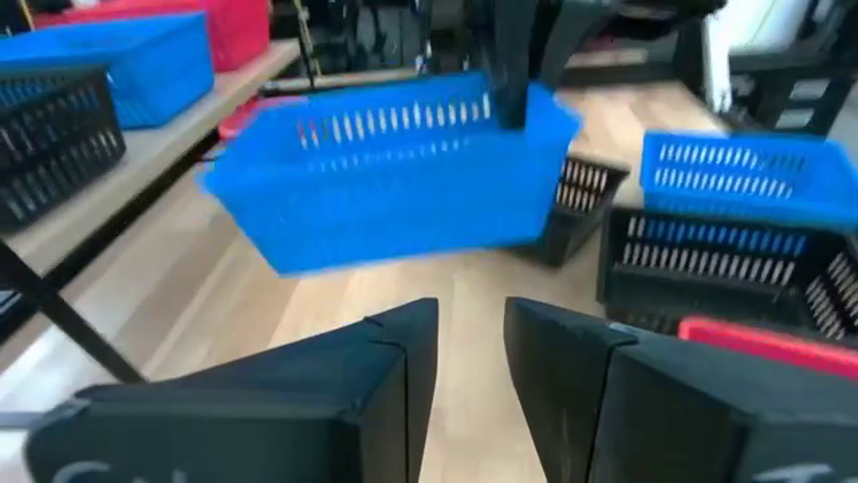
The physical width of the blue basket near (373, 173) comes out to 13cm.
The z-distance from the camera to the black basket near (60, 134) is 24cm.
The depth of the blue basket near (373, 173) is 16cm.
The image puts the red basket near (239, 44) at a depth of 46cm.
